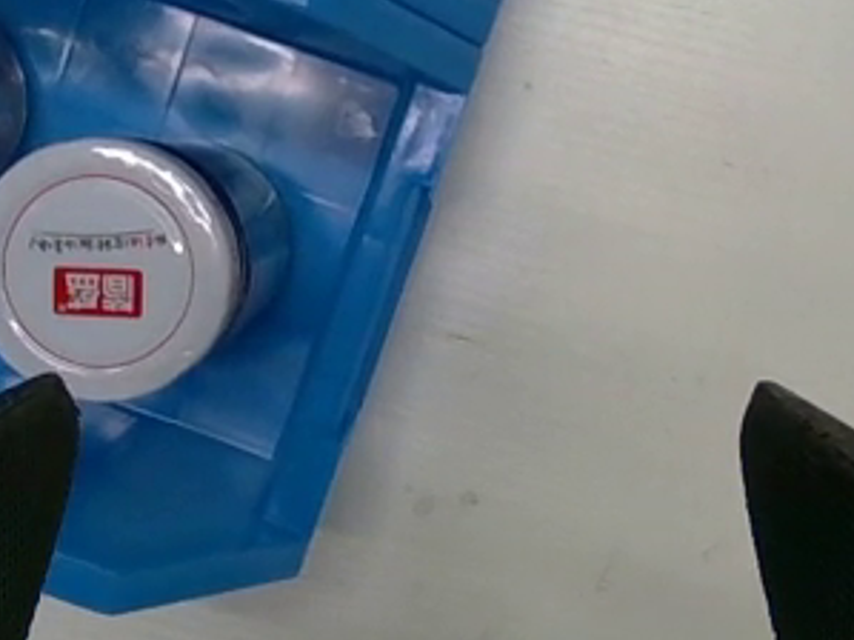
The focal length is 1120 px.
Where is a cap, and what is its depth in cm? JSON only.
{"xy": [104, 247], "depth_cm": 25.4}
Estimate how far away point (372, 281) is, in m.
0.299
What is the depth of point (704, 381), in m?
0.355
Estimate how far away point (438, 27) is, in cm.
27.2
